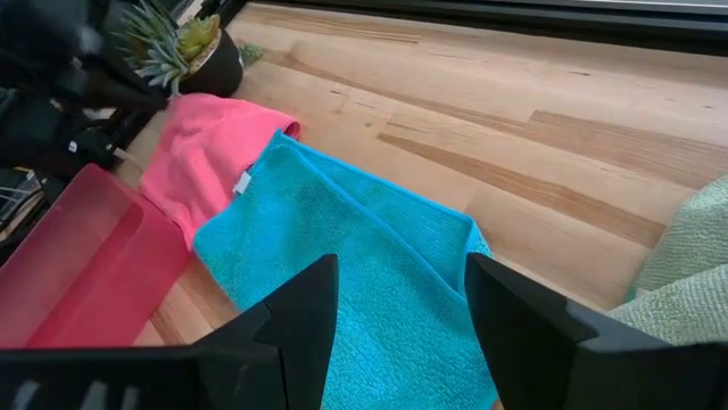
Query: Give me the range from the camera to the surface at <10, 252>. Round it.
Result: Roughly 21 inches.
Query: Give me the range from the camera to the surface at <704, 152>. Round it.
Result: 9 inches or so.
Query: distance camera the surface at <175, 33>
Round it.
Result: 17 inches from the camera.
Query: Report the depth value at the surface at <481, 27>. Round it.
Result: 14 inches from the camera.
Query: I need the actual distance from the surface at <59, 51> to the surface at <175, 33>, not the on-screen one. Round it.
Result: Straight line: 6 inches.
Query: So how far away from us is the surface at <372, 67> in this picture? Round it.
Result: It's roughly 15 inches from the lens.
